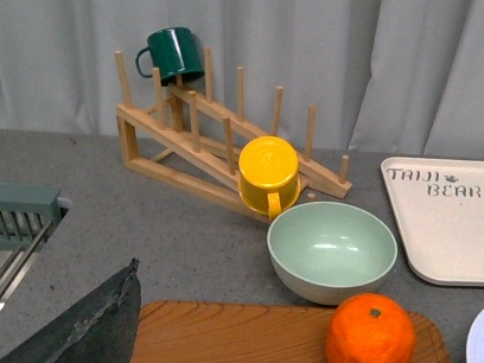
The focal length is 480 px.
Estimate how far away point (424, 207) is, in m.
0.664
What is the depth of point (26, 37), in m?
0.708
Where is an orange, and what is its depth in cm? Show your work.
Position in the image: (370, 339)
Edges: (327, 327), (410, 355)
Size in pixels = √((410 - 327)² + (355 - 327)²) = 88 px
Real size ≈ 7.0 cm
Distance = focal length × real size / size in pixels = 480 × 7.0 / 88 = 38.2 cm
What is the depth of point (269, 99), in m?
0.753
